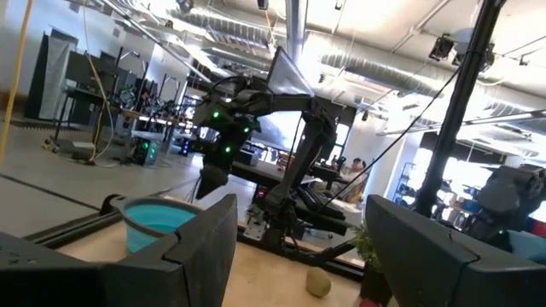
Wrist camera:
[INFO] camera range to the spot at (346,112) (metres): 5.64
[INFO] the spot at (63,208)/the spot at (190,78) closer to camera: spot at (63,208)
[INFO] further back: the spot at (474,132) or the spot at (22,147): spot at (474,132)
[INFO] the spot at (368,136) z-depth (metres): 5.59
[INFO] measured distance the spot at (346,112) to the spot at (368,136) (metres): 0.64
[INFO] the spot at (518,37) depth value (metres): 3.15
